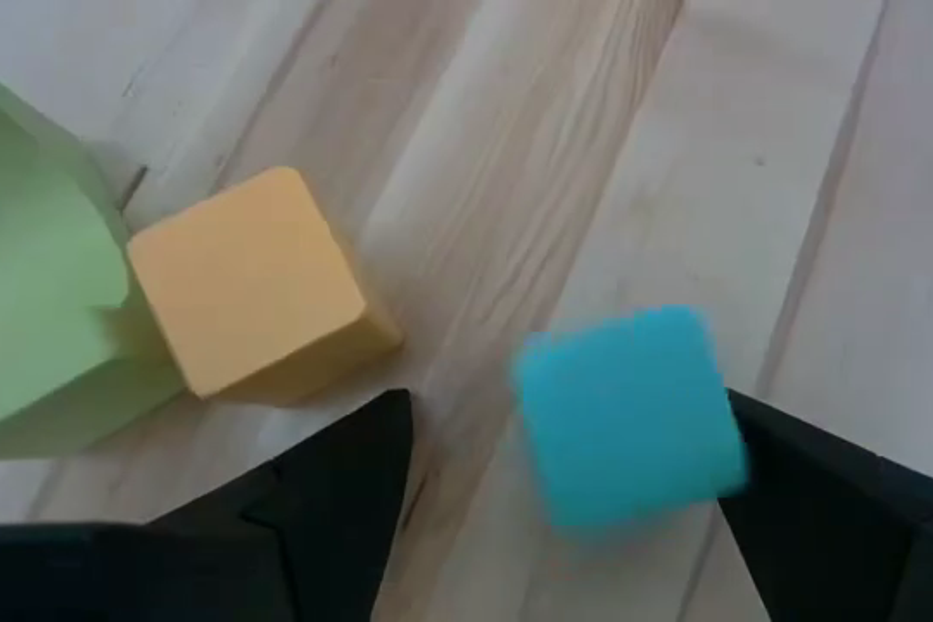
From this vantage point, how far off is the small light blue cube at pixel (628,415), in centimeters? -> 8 cm
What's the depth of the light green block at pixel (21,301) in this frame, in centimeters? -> 10 cm
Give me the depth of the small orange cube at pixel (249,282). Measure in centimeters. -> 8 cm
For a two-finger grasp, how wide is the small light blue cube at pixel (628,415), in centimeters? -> 3 cm
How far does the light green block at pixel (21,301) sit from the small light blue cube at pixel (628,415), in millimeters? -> 108 mm
